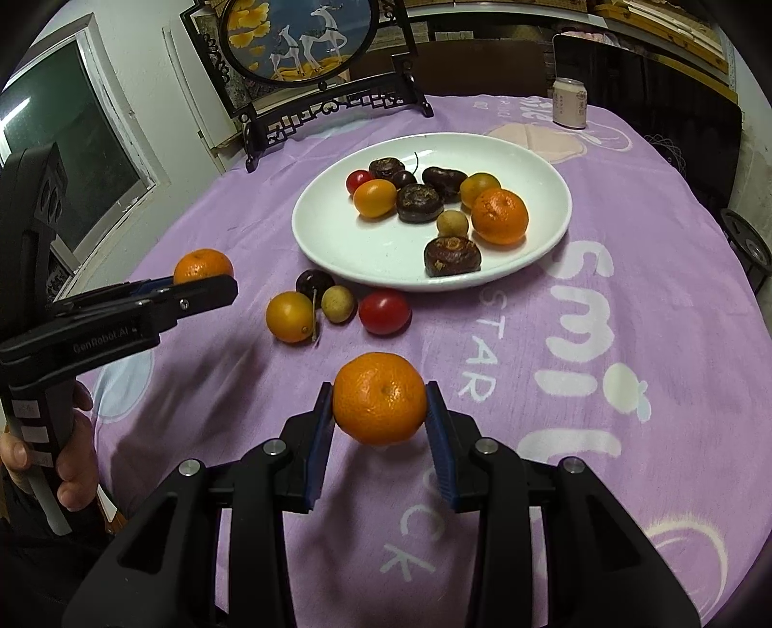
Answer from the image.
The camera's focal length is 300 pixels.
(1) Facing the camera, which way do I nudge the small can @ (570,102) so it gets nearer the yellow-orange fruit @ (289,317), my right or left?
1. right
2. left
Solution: 1
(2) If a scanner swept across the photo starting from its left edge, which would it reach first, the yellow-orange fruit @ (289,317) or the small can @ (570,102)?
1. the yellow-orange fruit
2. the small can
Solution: 1
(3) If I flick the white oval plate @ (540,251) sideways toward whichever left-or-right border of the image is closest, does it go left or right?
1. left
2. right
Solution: 2
